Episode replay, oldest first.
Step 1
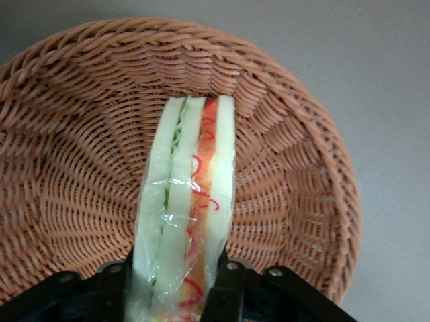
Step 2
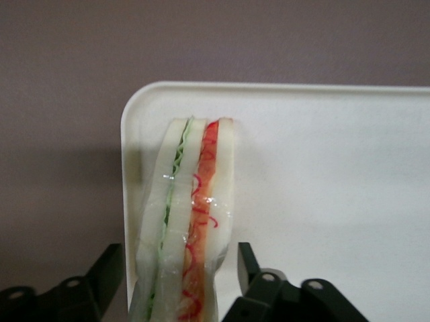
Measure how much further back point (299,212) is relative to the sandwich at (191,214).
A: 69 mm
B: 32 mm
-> A
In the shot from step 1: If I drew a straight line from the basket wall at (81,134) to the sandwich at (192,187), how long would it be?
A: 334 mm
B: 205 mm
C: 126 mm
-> C
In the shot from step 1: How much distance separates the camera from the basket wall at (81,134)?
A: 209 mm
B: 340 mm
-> A
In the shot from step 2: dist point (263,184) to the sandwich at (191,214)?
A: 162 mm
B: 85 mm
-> B
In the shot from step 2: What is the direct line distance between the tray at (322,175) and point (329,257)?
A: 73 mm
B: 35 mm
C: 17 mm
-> A
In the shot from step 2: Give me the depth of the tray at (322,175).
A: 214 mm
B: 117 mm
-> A
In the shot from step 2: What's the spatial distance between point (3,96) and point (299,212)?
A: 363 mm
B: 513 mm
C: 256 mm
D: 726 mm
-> C
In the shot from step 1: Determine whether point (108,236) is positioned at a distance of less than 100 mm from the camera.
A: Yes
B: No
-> B
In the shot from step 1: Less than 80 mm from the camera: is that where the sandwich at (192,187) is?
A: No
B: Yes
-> A
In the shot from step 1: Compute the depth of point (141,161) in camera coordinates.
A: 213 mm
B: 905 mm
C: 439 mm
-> A
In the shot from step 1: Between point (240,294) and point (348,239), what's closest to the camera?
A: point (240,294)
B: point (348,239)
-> A
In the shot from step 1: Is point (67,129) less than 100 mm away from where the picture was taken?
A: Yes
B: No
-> B
